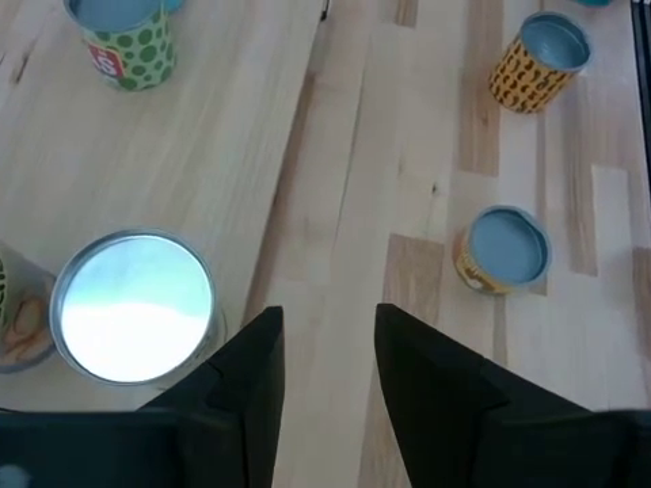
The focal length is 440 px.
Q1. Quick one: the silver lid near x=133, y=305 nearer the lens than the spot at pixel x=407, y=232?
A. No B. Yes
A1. B. Yes

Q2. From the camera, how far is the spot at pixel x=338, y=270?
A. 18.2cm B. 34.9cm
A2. B. 34.9cm

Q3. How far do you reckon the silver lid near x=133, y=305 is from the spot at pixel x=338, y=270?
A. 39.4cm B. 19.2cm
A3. B. 19.2cm

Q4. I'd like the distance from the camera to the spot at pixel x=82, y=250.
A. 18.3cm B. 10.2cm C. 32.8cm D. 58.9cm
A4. A. 18.3cm

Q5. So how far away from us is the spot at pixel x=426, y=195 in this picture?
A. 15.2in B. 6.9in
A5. A. 15.2in

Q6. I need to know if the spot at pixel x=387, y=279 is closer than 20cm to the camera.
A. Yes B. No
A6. B. No

